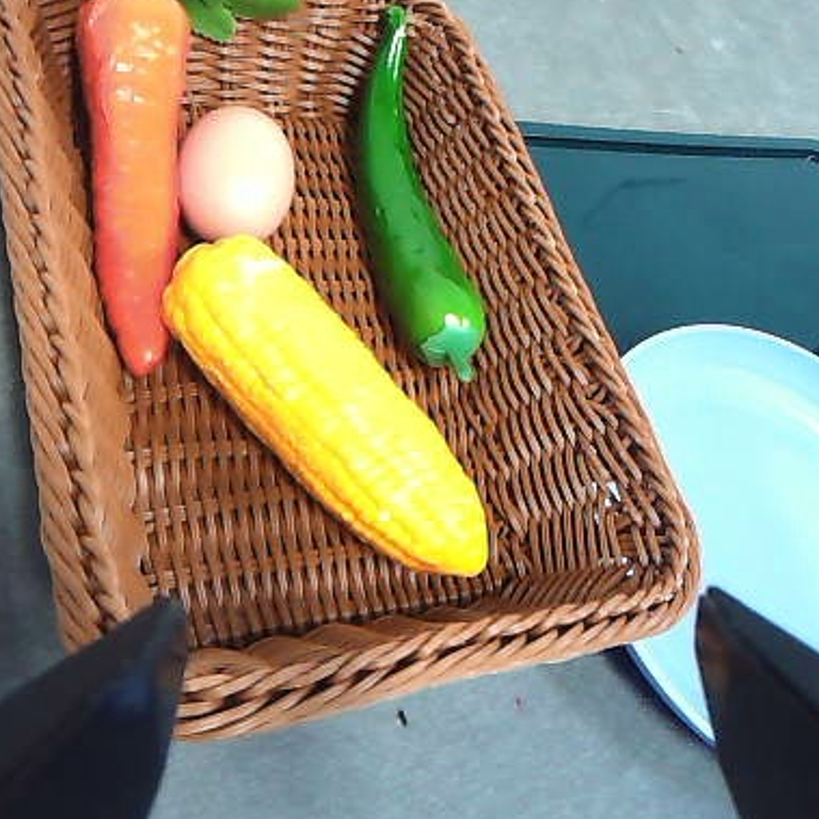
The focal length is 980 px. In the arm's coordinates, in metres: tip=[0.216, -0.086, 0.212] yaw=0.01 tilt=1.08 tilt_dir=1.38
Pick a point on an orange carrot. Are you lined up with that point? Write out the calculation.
Orange carrot: at (132, 148)
Spot straight below the gripper: below the picture
Offset right in the picture ≈ -0.068 m
Offset up in the picture ≈ 0.223 m
Picture right, in the arm's axes = (cos(yaw), sin(yaw)) = (cos(0.01), sin(0.01)) = (1.000, 0.010)
Picture up, in the arm's axes = (-sin(yaw), cos(yaw)) = (-0.010, 1.000)
Move = offset right × picture right + offset up × picture up = -0.068 × (1.000, 0.010) + 0.223 × (-0.010, 1.000) = (-0.070, 0.222) m
Goal = tip + move = (0.216, -0.086) + (-0.070, 0.222) = (0.146, 0.136) m
Distance to move = √((-0.070)² + 0.222²) = 0.233 m
Lined up (within 0.02 m)? 0.233 ≥ 0.02, so no
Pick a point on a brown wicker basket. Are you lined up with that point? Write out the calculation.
Brown wicker basket: at (81, 426)
Spot straight below the gripper: below the picture
Offset right in the picture ≈ -0.059 m
Offset up in the picture ≈ 0.103 m
Picture right, in the arm's axes = (cos(yaw), sin(yaw)) = (cos(0.01), sin(0.01)) = (1.000, 0.010)
Picture up, in the arm's axes = (-sin(yaw), cos(yaw)) = (-0.010, 1.000)
Move = offset right × picture right + offset up × picture up = -0.059 × (1.000, 0.010) + 0.103 × (-0.010, 1.000) = (-0.060, 0.102) m
Goal = tip + move = (0.216, -0.086) + (-0.060, 0.102) = (0.156, 0.016) m
Distance to move = √((-0.060)² + 0.102²) = 0.118 m
Lined up (within 0.02 m)? 0.118 ≥ 0.02, so no
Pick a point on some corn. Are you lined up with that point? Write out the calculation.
Corn: at (323, 403)
Spot straight below the gripper: below the picture
Offset right in the picture ≈ 0.007 m
Offset up in the picture ≈ 0.135 m
Picture right, in the arm's axes = (cos(yaw), sin(yaw)) = (cos(0.01), sin(0.01)) = (1.000, 0.010)
Picture up, in the arm's axes = (-sin(yaw), cos(yaw)) = (-0.010, 1.000)
Move = offset right × picture right + offset up × picture up = 0.007 × (1.000, 0.010) + 0.135 × (-0.010, 1.000) = (0.006, 0.135) m
Goal = tip + move = (0.216, -0.086) + (0.006, 0.135) = (0.222, 0.049) m
Distance to move = √(0.006² + 0.135²) = 0.135 m
Lined up (within 0.02 m)? 0.135 ≥ 0.02, so no
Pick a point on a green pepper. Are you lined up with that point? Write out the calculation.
Green pepper: at (413, 230)
Spot straight below the gripper: below the picture
Offset right in the picture ≈ 0.038 m
Offset up in the picture ≈ 0.238 m
Picture right, in the arm's axes = (cos(yaw), sin(yaw)) = (cos(0.01), sin(0.01)) = (1.000, 0.010)
Picture up, in the arm's axes = (-sin(yaw), cos(yaw)) = (-0.010, 1.000)
Move = offset right × picture right + offset up × picture up = 0.038 × (1.000, 0.010) + 0.238 × (-0.010, 1.000) = (0.036, 0.238) m
Goal = tip + move = (0.216, -0.086) + (0.036, 0.238) = (0.252, 0.152) m
Distance to move = √(0.036² + 0.238²) = 0.241 m
Lined up (within 0.02 m)? 0.241 ≥ 0.02, so no
